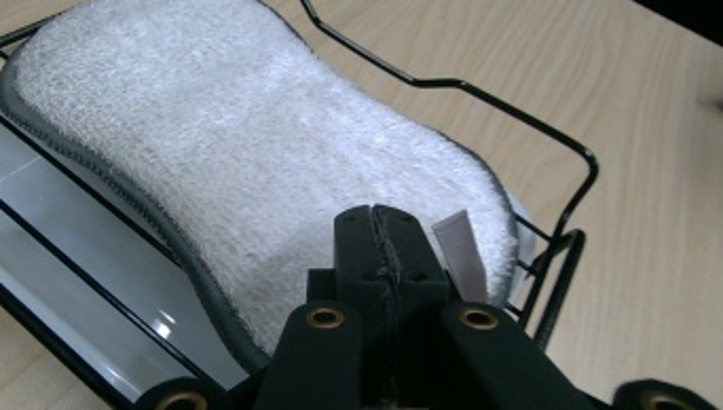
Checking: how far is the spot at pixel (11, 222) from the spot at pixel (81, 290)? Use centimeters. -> 3.5 cm
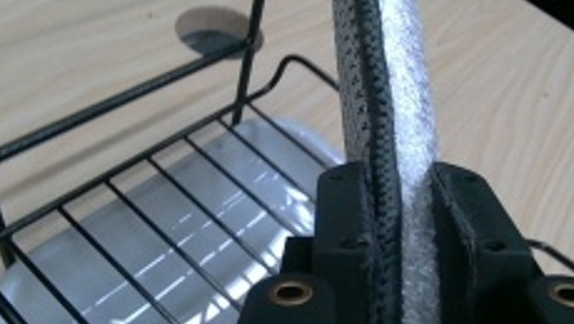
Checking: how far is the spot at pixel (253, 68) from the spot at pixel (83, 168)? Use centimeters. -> 10.9 cm
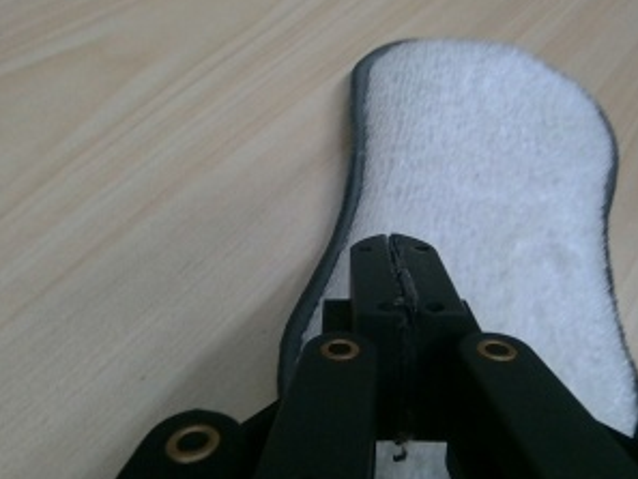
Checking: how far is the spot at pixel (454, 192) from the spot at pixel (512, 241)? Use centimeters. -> 2.4 cm
